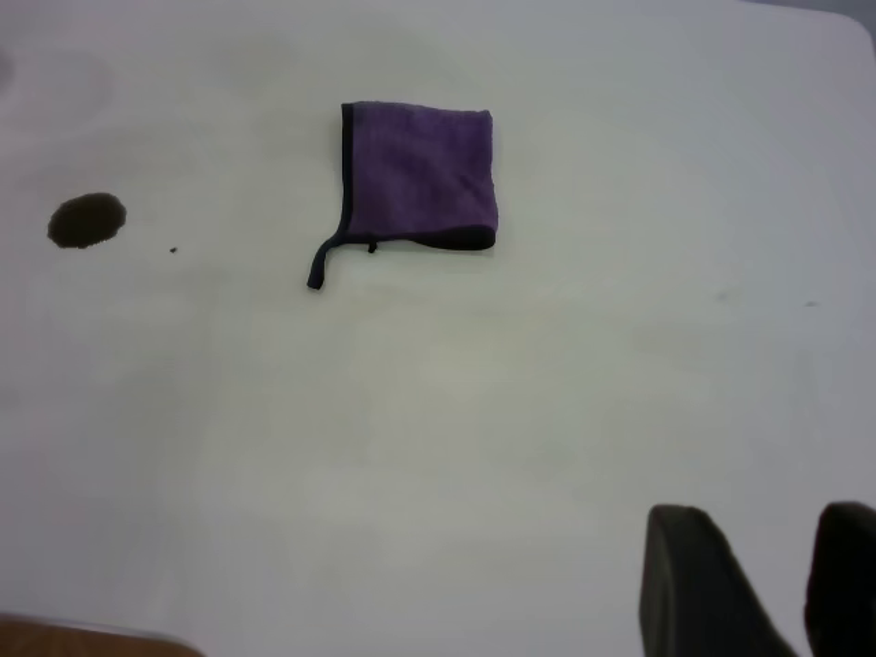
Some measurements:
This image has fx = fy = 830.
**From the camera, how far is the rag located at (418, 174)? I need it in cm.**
Approximately 59.4 centimeters.

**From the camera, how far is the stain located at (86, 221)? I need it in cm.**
Approximately 57.4 centimeters.

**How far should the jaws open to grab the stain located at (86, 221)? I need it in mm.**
Probably around 53 millimeters.

